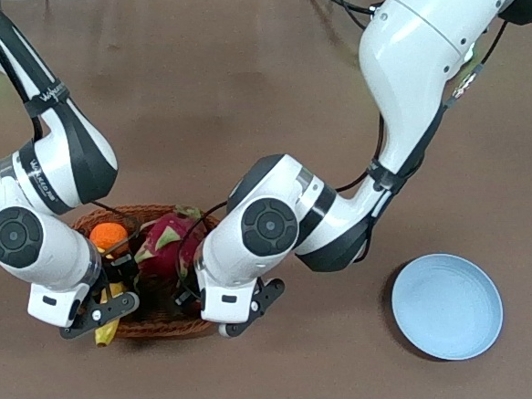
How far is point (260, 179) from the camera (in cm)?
75.4
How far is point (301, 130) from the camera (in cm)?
124.3
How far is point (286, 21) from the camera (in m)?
1.346
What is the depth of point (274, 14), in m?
1.347
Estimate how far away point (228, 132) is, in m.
1.239
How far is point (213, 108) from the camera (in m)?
1.254
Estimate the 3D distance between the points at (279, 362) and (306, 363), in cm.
4.7
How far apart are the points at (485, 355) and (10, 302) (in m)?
0.866
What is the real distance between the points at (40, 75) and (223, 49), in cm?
71.4
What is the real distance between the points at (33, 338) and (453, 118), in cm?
95.6
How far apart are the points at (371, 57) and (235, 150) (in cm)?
55.4
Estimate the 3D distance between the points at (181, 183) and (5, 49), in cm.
56.9
